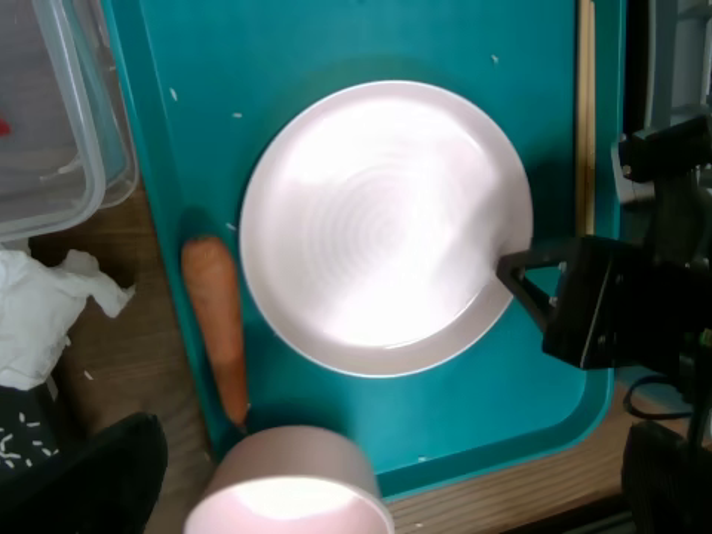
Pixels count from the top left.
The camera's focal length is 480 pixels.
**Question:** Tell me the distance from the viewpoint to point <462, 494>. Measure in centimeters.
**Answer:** 39.2 cm

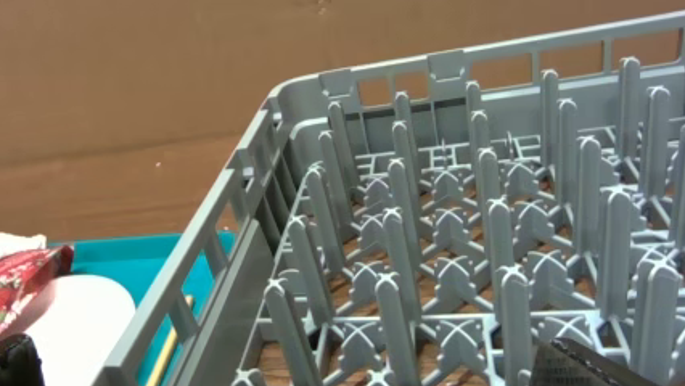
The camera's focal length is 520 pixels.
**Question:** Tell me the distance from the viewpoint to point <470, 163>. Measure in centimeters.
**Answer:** 46.1 cm

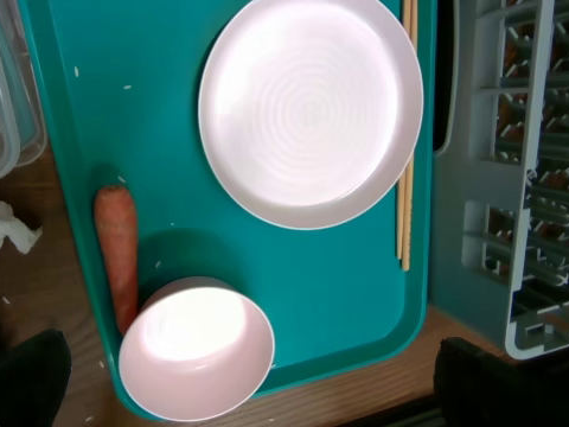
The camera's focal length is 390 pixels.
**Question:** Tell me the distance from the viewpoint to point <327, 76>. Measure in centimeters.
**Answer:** 30.9 cm

